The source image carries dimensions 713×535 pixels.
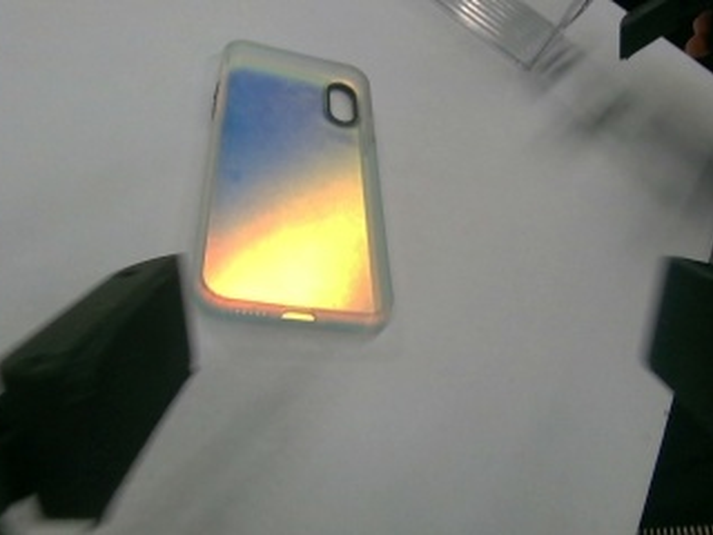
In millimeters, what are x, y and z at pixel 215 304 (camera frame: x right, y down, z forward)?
(-50, 13, 172)

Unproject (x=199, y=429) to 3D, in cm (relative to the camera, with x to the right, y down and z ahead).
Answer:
(-4.8, 5.0, 14.9)

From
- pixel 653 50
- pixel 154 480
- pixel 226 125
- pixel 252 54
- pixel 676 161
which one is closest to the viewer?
pixel 154 480

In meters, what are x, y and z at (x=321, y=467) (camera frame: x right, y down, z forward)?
(-0.011, 0.064, 0.155)

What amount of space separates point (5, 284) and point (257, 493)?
10.2cm

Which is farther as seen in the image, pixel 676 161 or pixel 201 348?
pixel 676 161

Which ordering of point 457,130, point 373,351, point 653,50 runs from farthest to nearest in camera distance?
point 653,50 > point 457,130 > point 373,351

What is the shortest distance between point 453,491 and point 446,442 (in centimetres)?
1.6

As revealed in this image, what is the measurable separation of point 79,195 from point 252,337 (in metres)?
0.083

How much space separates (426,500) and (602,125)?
11.42 inches

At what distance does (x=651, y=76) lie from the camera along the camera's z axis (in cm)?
40.3

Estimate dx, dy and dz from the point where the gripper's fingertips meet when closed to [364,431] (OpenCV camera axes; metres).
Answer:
(-0.010, 0.054, 0.054)

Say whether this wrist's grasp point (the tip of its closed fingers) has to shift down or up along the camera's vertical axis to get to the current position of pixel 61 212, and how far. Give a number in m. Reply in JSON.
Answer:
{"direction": "up", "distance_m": 0.021}

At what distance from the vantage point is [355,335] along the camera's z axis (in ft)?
0.604

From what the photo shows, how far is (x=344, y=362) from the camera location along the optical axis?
0.580 ft

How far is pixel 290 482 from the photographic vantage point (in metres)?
0.149

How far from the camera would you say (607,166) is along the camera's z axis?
30.9cm

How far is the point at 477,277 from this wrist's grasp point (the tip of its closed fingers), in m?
0.117

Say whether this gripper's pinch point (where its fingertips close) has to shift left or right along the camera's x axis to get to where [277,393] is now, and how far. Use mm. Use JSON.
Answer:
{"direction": "left", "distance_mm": 39}

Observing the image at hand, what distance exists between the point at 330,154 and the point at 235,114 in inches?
1.86

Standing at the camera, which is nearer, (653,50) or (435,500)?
(435,500)

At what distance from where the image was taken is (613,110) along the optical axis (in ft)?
1.150

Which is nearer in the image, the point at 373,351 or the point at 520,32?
the point at 373,351

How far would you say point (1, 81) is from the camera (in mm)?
192

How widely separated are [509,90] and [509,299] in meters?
0.167

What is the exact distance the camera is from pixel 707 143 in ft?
1.226

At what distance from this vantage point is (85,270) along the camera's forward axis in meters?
0.164
